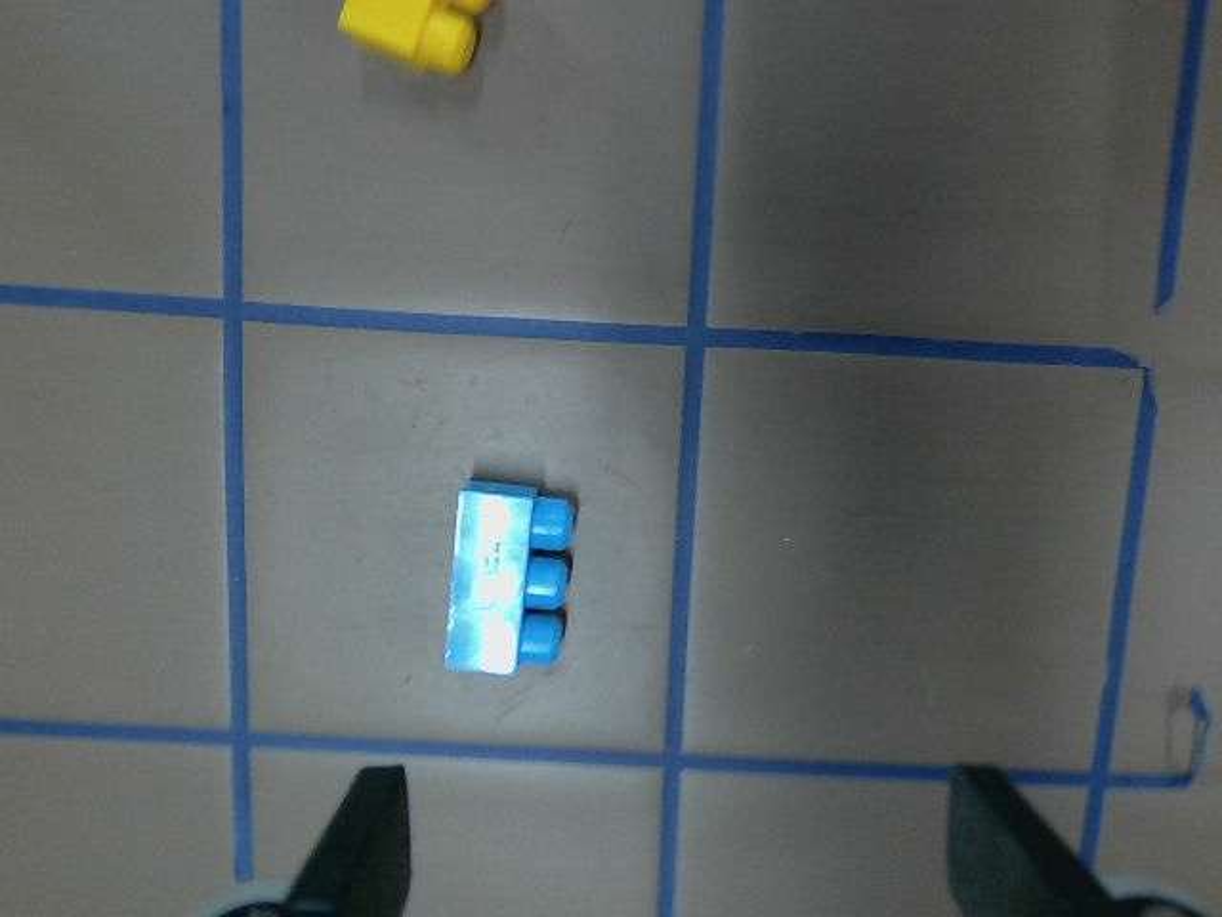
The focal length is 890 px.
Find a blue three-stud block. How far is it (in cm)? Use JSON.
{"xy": [506, 587], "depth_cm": 44.9}
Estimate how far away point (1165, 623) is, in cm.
48.5
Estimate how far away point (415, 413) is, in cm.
46.8
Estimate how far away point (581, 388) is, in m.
0.47
